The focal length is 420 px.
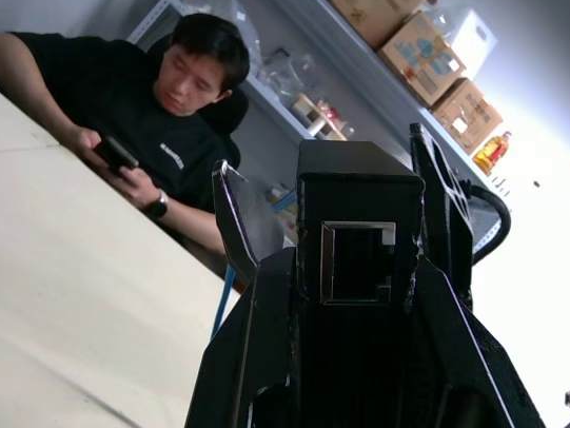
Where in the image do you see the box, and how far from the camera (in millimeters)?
(423, 59), 1368 millimeters

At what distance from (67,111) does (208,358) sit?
1.017 metres

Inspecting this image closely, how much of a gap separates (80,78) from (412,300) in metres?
1.063

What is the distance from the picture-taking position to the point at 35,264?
0.349m

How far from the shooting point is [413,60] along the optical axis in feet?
4.486

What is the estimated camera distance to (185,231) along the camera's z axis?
3.350 feet

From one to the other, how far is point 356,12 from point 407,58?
0.727 ft

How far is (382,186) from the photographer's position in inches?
2.88

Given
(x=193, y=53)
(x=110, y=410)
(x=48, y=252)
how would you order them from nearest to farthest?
(x=110, y=410), (x=48, y=252), (x=193, y=53)

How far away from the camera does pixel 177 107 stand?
1.056m

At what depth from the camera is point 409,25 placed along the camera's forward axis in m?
1.346

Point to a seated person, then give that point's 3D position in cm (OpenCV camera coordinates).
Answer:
(162, 119), at (-30.7, -23.7, 106.5)

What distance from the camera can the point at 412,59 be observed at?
1.366m

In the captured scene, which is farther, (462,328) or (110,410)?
(110,410)

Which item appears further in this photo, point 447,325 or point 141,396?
point 141,396

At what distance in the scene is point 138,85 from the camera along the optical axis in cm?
104.1

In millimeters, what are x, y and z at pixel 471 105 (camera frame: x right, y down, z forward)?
(651, -377, 1435)

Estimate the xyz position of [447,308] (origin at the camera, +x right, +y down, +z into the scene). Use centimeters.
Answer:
(2.9, 1.7, 7.3)

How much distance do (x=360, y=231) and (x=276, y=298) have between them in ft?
0.066
